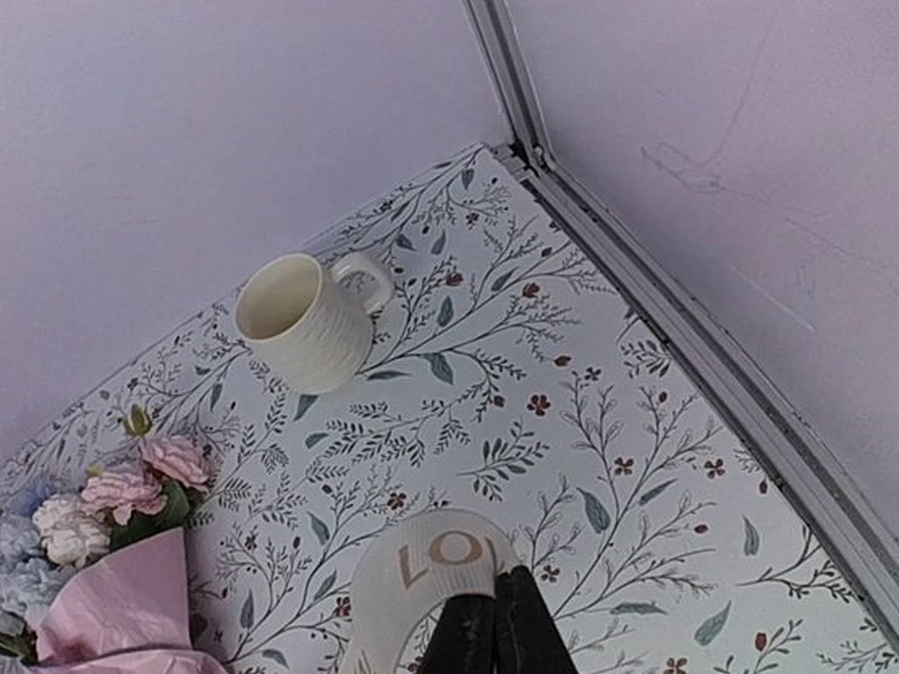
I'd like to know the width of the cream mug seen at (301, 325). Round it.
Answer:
about 12 centimetres
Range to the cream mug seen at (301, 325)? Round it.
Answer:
about 40 centimetres
